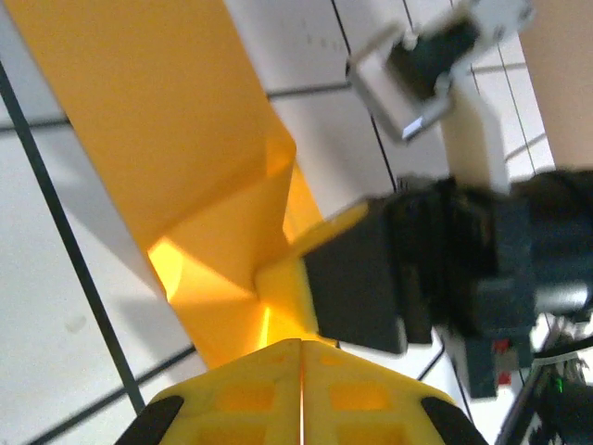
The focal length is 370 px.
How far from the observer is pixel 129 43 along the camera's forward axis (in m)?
0.154

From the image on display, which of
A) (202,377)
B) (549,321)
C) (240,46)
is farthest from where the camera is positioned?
(549,321)

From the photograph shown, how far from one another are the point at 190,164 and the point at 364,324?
0.101 metres

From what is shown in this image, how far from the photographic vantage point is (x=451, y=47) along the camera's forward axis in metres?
0.121

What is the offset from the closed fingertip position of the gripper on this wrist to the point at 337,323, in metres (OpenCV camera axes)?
(0.016, 0.005, 0.052)

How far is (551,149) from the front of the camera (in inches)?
21.82

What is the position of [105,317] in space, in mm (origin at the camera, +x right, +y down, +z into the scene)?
(-69, 34, 133)

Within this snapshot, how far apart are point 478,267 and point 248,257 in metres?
0.099

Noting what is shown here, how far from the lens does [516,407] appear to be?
1.073 ft

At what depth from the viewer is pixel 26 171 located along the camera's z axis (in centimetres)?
12.5

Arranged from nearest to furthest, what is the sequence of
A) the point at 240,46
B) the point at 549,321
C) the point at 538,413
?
the point at 240,46 → the point at 538,413 → the point at 549,321

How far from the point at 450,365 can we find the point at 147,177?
247 millimetres

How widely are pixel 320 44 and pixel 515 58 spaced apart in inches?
15.09

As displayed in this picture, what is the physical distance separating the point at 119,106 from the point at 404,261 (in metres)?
0.130

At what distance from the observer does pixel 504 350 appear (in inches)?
4.69

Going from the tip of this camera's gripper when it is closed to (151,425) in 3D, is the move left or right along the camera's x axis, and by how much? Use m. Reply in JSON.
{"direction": "left", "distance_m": 0.024}

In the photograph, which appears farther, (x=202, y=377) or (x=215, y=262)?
(x=215, y=262)

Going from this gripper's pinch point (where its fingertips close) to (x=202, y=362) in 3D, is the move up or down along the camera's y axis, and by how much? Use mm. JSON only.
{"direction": "down", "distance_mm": 24}

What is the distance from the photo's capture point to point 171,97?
0.163 meters

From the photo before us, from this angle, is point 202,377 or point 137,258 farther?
point 137,258

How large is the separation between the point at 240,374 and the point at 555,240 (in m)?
0.119

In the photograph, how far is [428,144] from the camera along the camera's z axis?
299 millimetres

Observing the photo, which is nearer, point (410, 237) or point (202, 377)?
point (202, 377)

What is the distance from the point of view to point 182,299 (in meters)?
0.152

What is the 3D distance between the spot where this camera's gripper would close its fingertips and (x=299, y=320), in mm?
58

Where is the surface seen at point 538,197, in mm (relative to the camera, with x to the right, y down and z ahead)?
(92, -10, 136)

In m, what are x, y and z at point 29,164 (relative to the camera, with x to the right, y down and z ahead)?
(-0.092, -0.021, 0.125)
